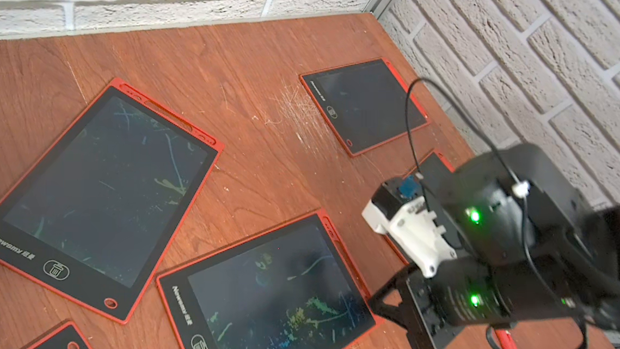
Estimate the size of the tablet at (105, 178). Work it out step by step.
Physical size ≈ 21.9 cm
Endpoints: (43, 285), (151, 99)
Size in the image = √((151 − 43)² + (285 − 99)²) = 215 px
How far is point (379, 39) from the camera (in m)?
0.70
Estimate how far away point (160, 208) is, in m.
0.37
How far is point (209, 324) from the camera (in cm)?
34.5
